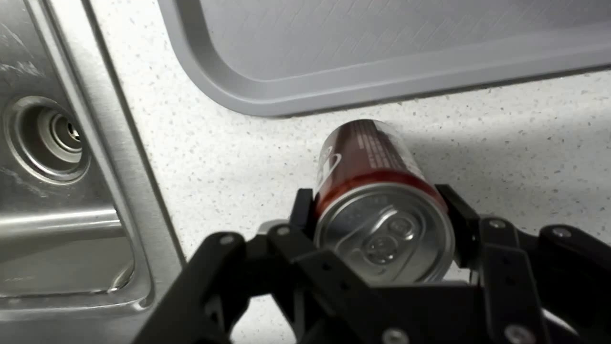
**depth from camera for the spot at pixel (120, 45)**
About 240mm

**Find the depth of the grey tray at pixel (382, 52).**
About 215mm

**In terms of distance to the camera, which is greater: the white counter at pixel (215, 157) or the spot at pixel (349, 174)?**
The white counter at pixel (215, 157)

